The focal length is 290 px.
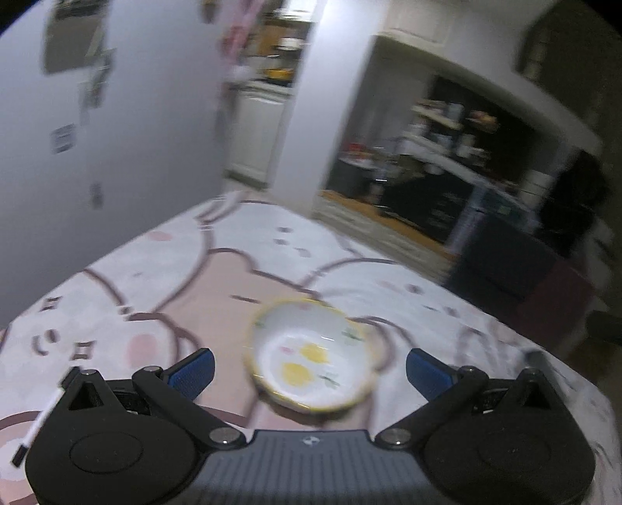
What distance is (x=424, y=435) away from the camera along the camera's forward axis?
2.38 inches

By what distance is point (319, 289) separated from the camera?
467mm

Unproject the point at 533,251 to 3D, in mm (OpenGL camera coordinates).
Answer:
(895, 130, -906)

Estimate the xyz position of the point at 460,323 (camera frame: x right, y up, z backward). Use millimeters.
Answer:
(292, -76, -506)

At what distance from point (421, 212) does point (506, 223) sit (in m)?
1.078

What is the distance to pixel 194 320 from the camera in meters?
0.350

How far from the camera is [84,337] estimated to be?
271 mm

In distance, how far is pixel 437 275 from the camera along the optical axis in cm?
206.6

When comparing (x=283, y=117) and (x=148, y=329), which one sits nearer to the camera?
(x=148, y=329)

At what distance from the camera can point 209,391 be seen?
288 millimetres

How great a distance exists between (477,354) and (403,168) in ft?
5.728

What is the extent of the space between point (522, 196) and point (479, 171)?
1.461 ft

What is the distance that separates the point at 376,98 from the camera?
6.462 feet

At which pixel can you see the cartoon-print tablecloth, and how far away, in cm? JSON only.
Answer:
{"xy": [218, 280], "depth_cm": 41.6}

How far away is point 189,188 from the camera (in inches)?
36.31

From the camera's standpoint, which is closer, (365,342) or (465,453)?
(465,453)

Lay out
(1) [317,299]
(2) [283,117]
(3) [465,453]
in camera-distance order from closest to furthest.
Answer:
(3) [465,453], (1) [317,299], (2) [283,117]

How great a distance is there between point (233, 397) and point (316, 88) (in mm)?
2052
